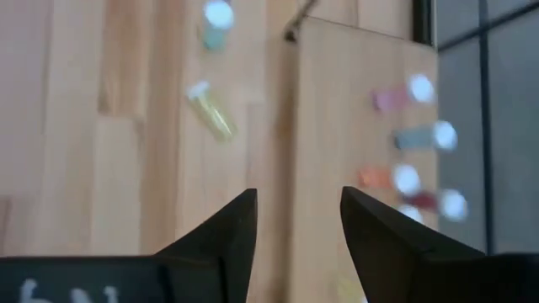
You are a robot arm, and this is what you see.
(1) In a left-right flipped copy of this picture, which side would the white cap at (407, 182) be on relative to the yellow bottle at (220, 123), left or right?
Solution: left
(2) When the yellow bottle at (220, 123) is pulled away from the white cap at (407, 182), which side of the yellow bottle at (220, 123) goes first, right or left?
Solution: left
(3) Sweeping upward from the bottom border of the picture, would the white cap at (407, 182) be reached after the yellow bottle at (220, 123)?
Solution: no
